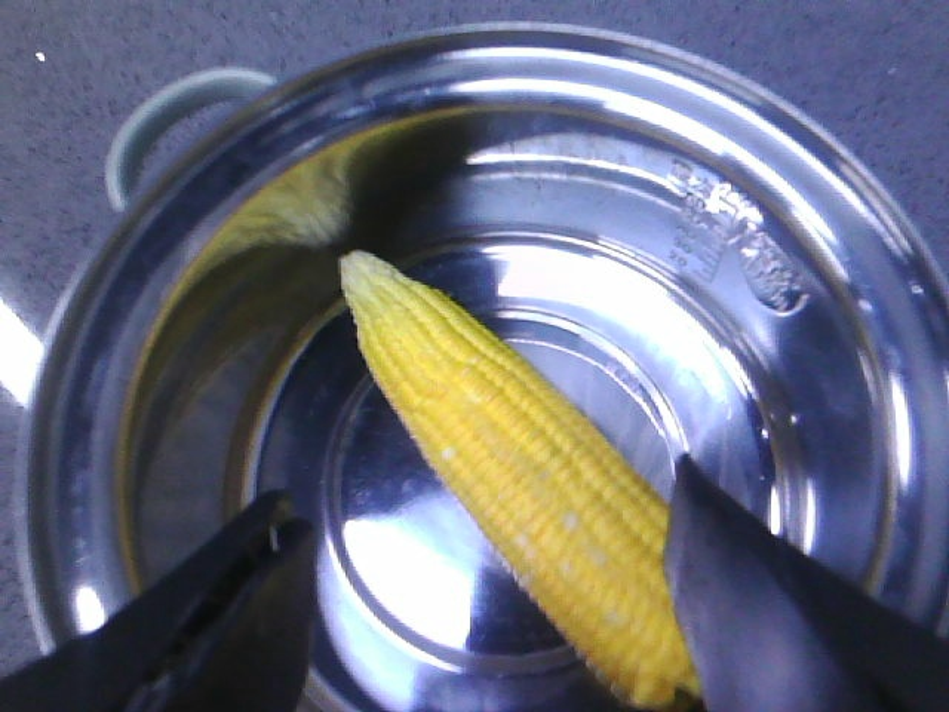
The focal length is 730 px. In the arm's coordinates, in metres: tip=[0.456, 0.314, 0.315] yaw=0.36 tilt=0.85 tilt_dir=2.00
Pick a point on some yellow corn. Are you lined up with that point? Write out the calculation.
Yellow corn: pixel (504, 444)
Spot straight below the gripper: (525, 640)
Error right in the picture ~ -0.002 m
Error up in the picture ~ 0.049 m
Picture right, in the arm's axes = (cos(yaw), sin(yaw)) = (cos(0.36), sin(0.36)) = (0.936, 0.352)
Picture up, in the arm's axes = (-sin(yaw), cos(yaw)) = (-0.352, 0.936)
Move = error right * picture right + error up * picture up = -0.002 * (0.936, 0.352) + 0.049 * (-0.352, 0.936) = (-0.019, 0.045) m
Target = tip + move = (0.456, 0.314) + (-0.019, 0.045) = (0.437, 0.359) m
Length of the move = sqrt((-0.019)**2 + 0.045**2) = 0.049 m
Lined up (within 0.02 m)? 0.049 >= 0.02, so no
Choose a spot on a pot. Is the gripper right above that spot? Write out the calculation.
Pot: pixel (831, 193)
Spot straight below the gripper: (525, 640)
Error right in the picture ~ 0.090 m
Error up in the picture ~ 0.099 m
Picture right, in the arm's axes = (cos(yaw), sin(yaw)) = (cos(0.36), sin(0.36)) = (0.936, 0.352)
Picture up, in the arm's axes = (-sin(yaw), cos(yaw)) = (-0.352, 0.936)
Move = error right * picture right + error up * picture up = 0.090 * (0.936, 0.352) + 0.099 * (-0.352, 0.936) = (0.049, 0.124) m
Target = tip + move = (0.456, 0.314) + (0.049, 0.124) = (0.505, 0.438) m
Length of the move = sqrt(0.049**2 + 0.124**2) = 0.133 m
Lined up (within 0.02 m)? 0.133 >= 0.02, so no
